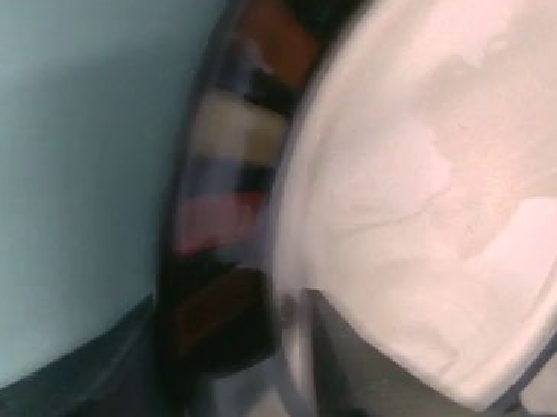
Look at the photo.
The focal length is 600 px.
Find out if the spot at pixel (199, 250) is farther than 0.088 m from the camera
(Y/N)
Y
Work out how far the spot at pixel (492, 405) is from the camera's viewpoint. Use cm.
It's about 21.4 cm away.
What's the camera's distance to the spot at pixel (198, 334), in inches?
Around 5.0 in.
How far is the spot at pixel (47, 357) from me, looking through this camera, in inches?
Roughly 5.5 in.
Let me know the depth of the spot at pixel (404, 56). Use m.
Roughly 0.150 m.
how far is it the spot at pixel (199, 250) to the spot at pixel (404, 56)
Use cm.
I'd say 7.2 cm.
